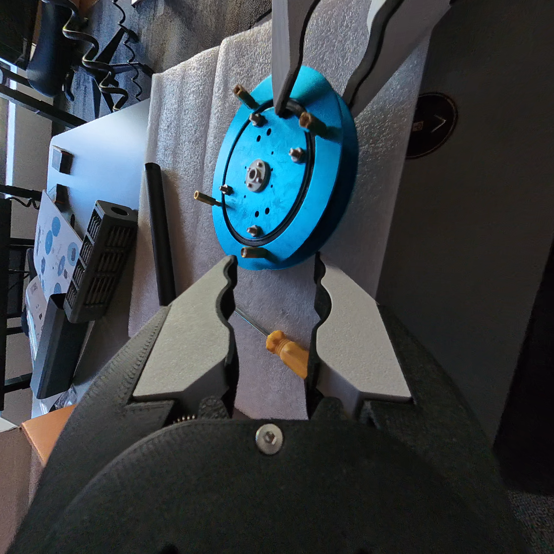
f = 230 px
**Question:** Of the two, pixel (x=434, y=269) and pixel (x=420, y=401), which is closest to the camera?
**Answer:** pixel (x=420, y=401)

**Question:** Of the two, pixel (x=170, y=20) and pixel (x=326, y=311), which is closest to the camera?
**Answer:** pixel (x=326, y=311)

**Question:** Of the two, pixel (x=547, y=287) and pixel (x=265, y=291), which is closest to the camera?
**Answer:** pixel (x=547, y=287)

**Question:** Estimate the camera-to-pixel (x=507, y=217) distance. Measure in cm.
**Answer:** 11.2 cm

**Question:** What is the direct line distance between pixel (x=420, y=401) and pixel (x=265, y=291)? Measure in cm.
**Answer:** 13.3 cm

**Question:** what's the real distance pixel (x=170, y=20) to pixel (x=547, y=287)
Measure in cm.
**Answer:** 221.2 cm

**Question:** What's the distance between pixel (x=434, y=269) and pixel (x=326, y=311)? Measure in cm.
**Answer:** 7.5 cm

